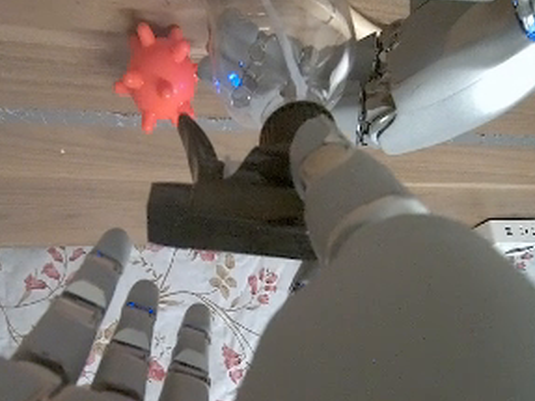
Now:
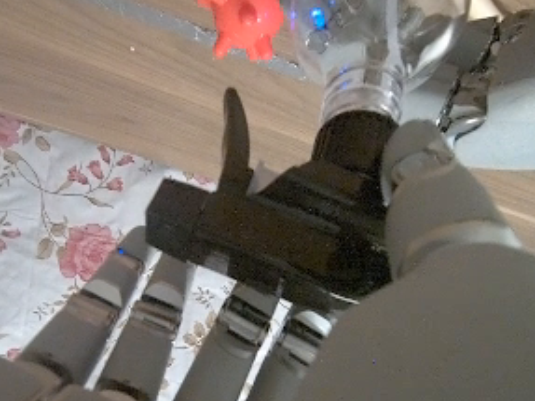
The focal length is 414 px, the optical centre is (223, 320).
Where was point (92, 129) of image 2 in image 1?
[38, 235]
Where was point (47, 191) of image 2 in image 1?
[8, 307]
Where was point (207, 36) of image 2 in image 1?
[129, 119]
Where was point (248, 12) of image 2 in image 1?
[165, 86]
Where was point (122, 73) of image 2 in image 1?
[56, 176]
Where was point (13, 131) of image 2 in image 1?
out of view
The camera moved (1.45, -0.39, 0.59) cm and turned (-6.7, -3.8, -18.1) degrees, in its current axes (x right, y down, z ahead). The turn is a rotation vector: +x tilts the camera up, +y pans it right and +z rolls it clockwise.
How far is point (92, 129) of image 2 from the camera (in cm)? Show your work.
Match in image 1: (38, 235)
Lens distortion: small, but non-square pixels can throw off triangulation
Estimated depth ≈ 54.8 cm
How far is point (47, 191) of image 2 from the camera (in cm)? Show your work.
Match in image 1: (8, 307)
Lens distortion: small, but non-square pixels can throw off triangulation
Estimated depth ≈ 57.9 cm
